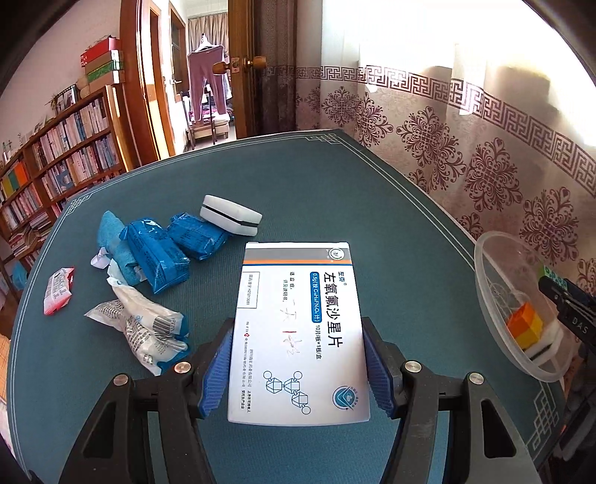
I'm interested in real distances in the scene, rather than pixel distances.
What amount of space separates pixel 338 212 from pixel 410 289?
13.9 centimetres

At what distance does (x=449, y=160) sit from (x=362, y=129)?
252 millimetres

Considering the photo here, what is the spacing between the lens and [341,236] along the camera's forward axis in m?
0.266

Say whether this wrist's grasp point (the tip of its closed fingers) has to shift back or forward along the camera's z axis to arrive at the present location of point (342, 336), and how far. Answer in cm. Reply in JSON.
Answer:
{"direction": "back", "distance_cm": 2.8}

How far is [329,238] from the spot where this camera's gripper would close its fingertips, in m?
0.151

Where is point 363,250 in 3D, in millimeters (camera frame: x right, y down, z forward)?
(72, -13, 251)

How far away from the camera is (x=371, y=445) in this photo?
0.123 metres

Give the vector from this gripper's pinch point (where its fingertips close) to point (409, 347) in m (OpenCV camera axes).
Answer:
(0.097, 0.041, 0.045)

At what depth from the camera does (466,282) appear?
8.67 inches

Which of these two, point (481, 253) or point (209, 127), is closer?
point (481, 253)

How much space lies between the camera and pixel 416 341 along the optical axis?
0.179m

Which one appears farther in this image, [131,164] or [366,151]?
[131,164]

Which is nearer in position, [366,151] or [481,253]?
[481,253]

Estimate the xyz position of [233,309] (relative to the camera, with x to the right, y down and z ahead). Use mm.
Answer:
(-60, 44, 201)

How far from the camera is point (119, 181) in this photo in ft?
1.264

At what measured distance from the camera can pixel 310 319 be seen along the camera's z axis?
10.7 centimetres

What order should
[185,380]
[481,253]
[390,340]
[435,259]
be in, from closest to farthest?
[185,380]
[390,340]
[481,253]
[435,259]

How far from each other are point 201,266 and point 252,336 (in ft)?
0.524

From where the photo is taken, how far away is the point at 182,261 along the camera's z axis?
21.1 cm

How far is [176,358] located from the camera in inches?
5.85

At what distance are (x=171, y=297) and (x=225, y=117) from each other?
10.835 feet

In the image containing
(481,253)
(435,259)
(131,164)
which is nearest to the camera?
(481,253)

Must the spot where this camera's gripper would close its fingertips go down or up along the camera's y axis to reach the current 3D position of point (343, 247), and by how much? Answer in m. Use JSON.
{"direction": "up", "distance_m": 0.044}

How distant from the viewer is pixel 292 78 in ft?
2.387

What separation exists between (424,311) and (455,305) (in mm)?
44

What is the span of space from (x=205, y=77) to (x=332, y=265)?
2.814m

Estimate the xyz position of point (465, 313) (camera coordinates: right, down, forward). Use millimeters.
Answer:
(177, 55, 194)
